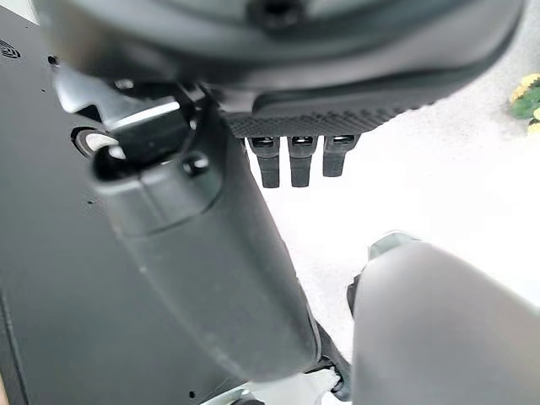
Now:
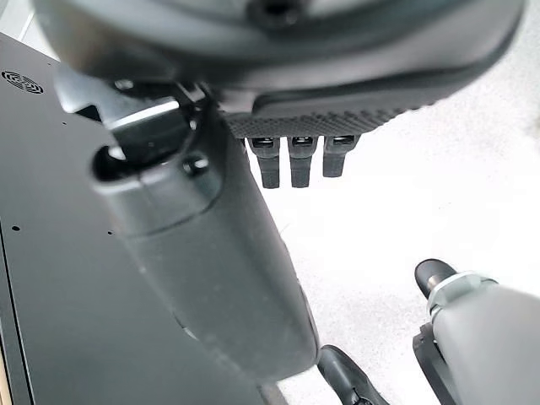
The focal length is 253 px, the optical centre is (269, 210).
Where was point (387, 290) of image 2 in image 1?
[355, 262]
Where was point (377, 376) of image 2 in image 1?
[339, 338]
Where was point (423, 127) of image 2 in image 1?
hidden
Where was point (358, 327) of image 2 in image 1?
[327, 295]
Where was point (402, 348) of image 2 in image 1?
hidden
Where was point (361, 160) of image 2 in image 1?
hidden
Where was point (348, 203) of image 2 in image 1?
[323, 180]
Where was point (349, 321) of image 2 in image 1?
[320, 289]
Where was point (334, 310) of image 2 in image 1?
[306, 279]
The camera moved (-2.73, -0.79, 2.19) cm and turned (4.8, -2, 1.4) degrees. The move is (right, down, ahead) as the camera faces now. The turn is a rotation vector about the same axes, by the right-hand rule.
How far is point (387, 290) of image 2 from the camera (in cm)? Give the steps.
Match in image 1: (355, 262)
Lens distortion: small
With the camera's turn undone = (355, 262) rotated by (-4.8, 2, -1.4) degrees = (368, 283)
Disparity in x = 368 - 387 = -19 px
Pixels from centre = 368 - 269 = 99 px
Depth = (focal length × move right - pixels from centre × move ahead) / disparity = (253 × (-2.73) - 99 × 2.19) / (-19) = (-690.69 - 216.81) / (-19) = -907.5 / (-19) = 47.8 cm
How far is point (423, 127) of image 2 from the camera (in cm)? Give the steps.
Match in image 1: hidden, so can't triangulate
Depth ≈ 48.0 cm
